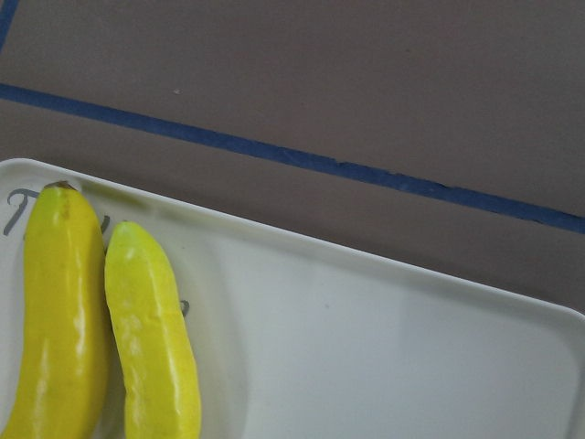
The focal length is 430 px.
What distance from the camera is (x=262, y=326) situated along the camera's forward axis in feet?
0.80

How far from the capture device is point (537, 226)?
24.4 centimetres

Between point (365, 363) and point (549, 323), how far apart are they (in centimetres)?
10.3

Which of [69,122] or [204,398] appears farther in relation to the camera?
[69,122]

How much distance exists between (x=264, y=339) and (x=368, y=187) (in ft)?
0.35

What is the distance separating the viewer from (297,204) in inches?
9.94

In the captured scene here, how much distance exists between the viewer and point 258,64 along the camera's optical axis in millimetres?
264

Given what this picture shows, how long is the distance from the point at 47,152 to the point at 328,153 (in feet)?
0.57

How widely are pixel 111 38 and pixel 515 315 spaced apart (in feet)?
0.97

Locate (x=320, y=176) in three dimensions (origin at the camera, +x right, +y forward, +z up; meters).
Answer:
(0.016, 0.254, 0.027)

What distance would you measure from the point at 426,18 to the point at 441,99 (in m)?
0.05

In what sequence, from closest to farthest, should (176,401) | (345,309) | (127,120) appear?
(176,401) → (345,309) → (127,120)

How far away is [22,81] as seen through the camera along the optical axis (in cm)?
27.2

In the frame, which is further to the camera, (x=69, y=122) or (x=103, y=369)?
(x=69, y=122)

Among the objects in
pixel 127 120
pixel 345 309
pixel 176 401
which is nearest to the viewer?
pixel 176 401

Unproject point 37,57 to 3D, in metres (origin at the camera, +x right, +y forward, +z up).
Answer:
(-0.164, 0.273, 0.106)

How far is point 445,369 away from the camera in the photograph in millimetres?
235

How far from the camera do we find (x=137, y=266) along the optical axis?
224mm

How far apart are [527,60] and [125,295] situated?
10.53 inches

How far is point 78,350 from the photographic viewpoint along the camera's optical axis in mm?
217

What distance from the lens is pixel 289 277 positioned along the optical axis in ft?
0.81

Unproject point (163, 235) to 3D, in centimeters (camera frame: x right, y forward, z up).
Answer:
(-7.7, 25.4, -0.8)

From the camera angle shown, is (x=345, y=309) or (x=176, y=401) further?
(x=345, y=309)
